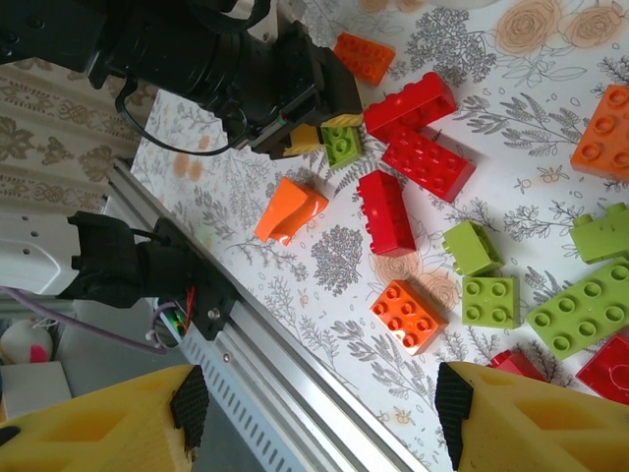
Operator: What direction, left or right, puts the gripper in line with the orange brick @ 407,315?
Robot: The orange brick @ 407,315? right.
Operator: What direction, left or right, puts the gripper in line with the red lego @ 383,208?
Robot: The red lego @ 383,208? right.
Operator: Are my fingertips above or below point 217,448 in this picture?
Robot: In the picture, the fingertips are above point 217,448.
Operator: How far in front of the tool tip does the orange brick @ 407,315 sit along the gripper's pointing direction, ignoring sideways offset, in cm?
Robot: Looks like 15.4 cm.
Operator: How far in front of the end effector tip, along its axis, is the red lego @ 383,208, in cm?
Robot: Around 19.8 cm forward.
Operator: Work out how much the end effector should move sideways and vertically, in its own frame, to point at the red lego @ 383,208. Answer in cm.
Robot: Go 5.0 cm right and 3.1 cm down.
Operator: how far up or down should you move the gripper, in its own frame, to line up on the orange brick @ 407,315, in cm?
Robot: Move 9.5 cm down.
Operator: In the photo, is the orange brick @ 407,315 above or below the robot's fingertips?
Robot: In the photo, the orange brick @ 407,315 is above the robot's fingertips.
